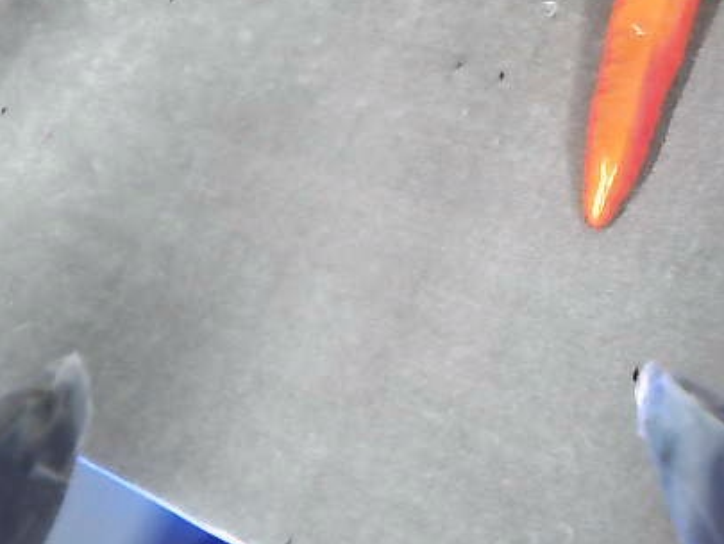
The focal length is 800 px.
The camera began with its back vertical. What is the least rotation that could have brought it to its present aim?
63 deg
